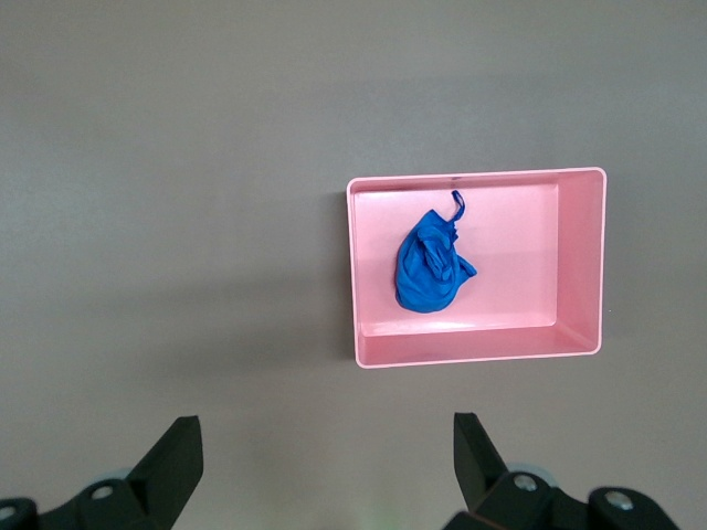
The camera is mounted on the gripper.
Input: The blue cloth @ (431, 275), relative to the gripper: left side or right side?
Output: right
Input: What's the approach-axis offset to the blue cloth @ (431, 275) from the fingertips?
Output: 16.8 in
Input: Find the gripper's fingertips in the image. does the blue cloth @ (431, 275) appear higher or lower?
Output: higher
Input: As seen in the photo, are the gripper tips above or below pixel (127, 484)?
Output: above
